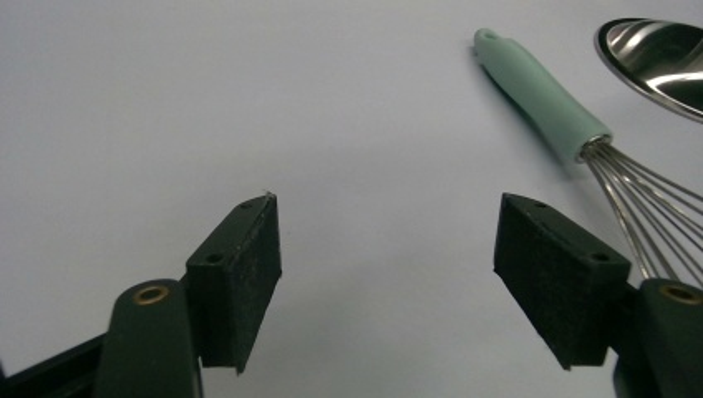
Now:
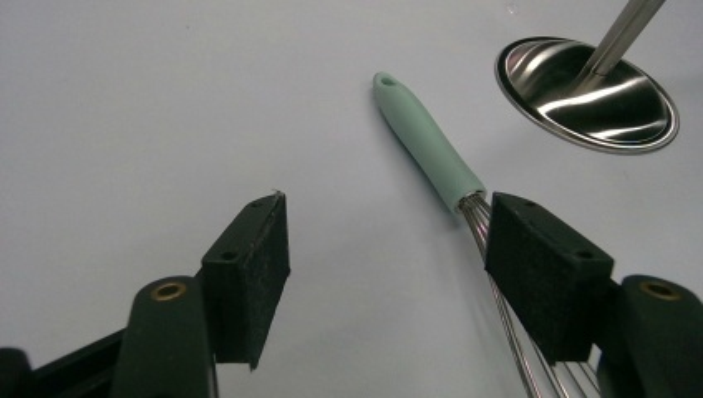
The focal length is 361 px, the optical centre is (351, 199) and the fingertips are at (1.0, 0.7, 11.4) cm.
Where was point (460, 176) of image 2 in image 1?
[579, 122]
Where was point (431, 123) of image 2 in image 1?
[543, 74]
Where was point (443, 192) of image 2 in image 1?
[560, 140]
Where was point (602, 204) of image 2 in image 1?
out of view
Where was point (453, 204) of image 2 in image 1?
[573, 152]
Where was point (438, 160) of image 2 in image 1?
[554, 107]
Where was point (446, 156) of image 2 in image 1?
[564, 103]
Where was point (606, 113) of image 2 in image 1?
out of view
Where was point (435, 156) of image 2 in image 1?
[550, 103]
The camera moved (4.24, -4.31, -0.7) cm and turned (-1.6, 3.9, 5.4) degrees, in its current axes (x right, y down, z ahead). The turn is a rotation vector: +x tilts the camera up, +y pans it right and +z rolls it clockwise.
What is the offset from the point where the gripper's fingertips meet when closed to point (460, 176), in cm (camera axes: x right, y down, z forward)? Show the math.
Match in image 1: (579, 122)
Lens distortion: small
Without the rotation = (579, 122) rotated by (1.6, -3.9, -5.4) degrees = (539, 95)
Shift in y = 95 - 176 = -81 px
Pixels from centre = 95 - 199 = -104 px
Depth = (focal length * move down - pixels from centre * move ahead) / shift = (361 * (-4.31) - (-104) * (-0.7)) / (-81) = (-1555.91 - 72.8) / (-81) = -1628.71 / (-81) = 20.1 cm
Right of the camera = (x - centre x) * depth / focal length = (460 - 351) * 20.1 / 361 = 6.1 cm
Down from the camera = (y - centre y) * depth / focal length = (176 - 199) * 20.1 / 361 = -1.3 cm
Offset = (right, down, depth) - fingertips = (6.1, -1.3, 20.1) - (1.0, 0.7, 11.4) = (5.1, -2.0, 8.7) cm
Would the fingertips close on that exact spot? no
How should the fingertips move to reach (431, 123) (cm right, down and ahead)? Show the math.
Match in image 1: (543, 74)
Lens distortion: small
Without the rotation = (543, 74) rotated by (1.6, -3.9, -5.4) degrees = (502, 51)
Shift in y = 51 - 123 = -72 px
Pixels from centre = 51 - 199 = -148 px
Depth = (focal length * move down - pixels from centre * move ahead) / shift = (361 * (-4.31) - (-148) * (-0.7)) / (-72) = (-1555.91 - 103.6) / (-72) = -1659.51 / (-72) = 23.0 cm
Right of the camera = (x - centre x) * depth / focal length = (431 - 351) * 23.0 / 361 = 5.1 cm
Down from the camera = (y - centre y) * depth / focal length = (123 - 199) * 23.0 / 361 = -4.8 cm
Offset = (right, down, depth) - fingertips = (5.1, -4.8, 23.0) - (1.0, 0.7, 11.4) = (4.1, -5.5, 11.6) cm
Would the fingertips close on that exact spot? no
